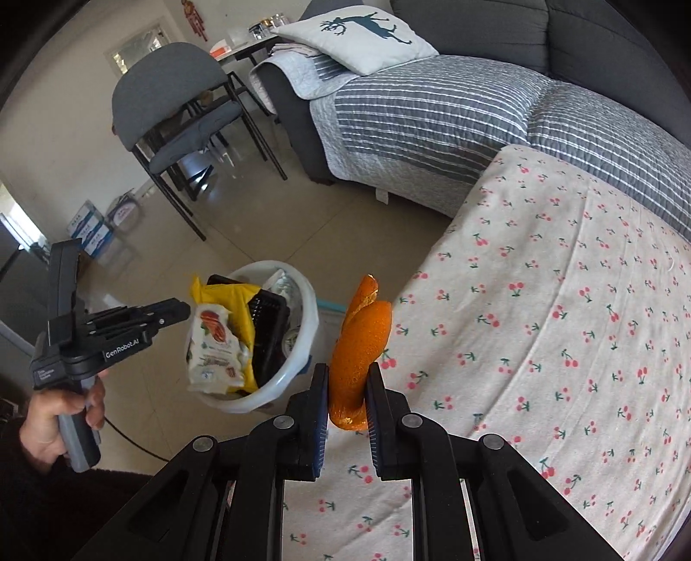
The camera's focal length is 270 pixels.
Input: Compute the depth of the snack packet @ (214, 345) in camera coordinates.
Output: It's 9.6 inches away.
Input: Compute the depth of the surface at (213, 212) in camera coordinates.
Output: It's 44.7 inches away.
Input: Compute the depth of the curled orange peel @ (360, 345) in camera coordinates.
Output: It's 4.4 inches away.
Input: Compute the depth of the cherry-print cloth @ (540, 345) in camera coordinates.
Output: It's 6.5 inches away.
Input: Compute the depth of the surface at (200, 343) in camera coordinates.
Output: It's 9.6 inches away.
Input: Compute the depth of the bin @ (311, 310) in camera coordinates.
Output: It's 10.2 inches away.
